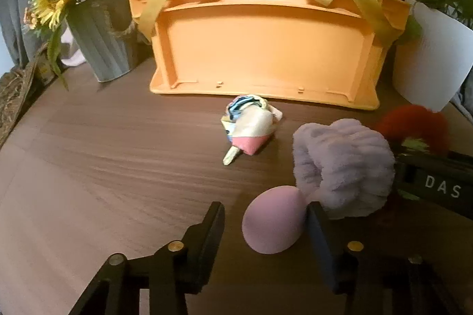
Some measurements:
The pink sponge stays put; to reach it, must the orange plastic bin @ (257, 36) move farther from the camera or closer to it?
closer
Which vertical direction in the frame gets the orange plastic bin @ (257, 36) over to the pink sponge?
down
Would the pink sponge be too wide for fingers opened to 1.6 cm? Yes or no?
yes
